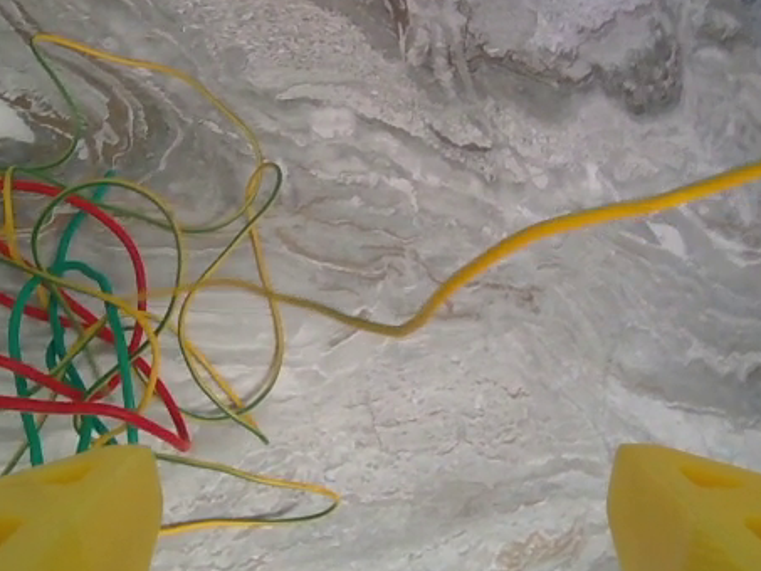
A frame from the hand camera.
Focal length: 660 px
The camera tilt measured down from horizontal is 55 degrees.
